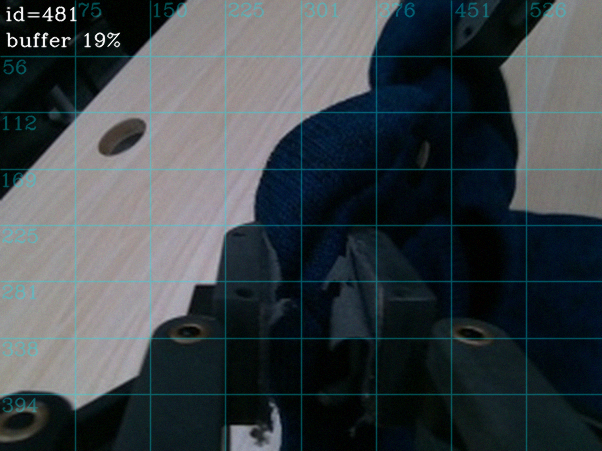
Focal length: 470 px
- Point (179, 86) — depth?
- 45.0cm
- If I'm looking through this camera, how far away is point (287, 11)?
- 48.8cm
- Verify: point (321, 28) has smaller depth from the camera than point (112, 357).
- no
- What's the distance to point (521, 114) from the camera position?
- 31.1cm
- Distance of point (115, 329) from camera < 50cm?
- yes
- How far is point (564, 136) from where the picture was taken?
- 29.2cm
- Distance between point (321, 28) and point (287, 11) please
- 6.5cm
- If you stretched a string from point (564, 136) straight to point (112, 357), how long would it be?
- 30.2cm
